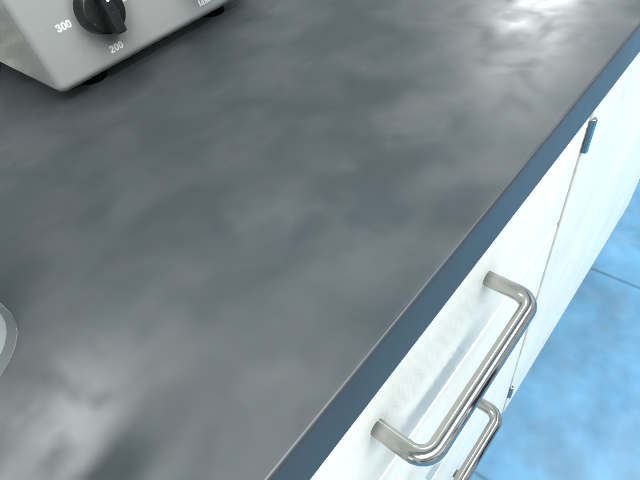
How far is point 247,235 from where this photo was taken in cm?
23.8

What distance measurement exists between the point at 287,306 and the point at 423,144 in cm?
12.4

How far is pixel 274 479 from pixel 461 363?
0.293 m

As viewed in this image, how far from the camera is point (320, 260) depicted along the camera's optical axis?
219mm

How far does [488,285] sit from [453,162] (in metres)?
0.137

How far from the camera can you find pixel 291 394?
0.581ft

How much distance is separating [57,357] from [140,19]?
11.26 inches

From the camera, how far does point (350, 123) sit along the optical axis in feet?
0.952

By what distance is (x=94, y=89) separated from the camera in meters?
0.375

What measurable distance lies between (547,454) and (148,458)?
0.968 m

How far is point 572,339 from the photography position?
1078 millimetres

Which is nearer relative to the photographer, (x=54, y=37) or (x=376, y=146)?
(x=376, y=146)

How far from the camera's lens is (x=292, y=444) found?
165 millimetres

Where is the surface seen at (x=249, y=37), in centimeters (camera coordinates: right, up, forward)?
(-5.8, 16.7, 39.7)

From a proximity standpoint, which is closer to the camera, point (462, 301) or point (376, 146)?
point (376, 146)

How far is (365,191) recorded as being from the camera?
0.247 metres

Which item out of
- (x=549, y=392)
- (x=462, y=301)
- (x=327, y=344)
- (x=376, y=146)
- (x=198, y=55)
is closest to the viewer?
(x=327, y=344)

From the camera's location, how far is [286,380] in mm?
181

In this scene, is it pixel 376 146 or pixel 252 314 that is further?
pixel 376 146

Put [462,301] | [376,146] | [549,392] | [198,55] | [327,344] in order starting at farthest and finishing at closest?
[549,392]
[198,55]
[462,301]
[376,146]
[327,344]

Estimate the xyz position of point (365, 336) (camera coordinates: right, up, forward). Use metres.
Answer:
(0.018, -0.038, 0.189)

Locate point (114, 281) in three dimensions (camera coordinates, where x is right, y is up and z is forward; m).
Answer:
(-0.098, -0.020, 0.230)

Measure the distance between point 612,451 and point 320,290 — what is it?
97.6cm
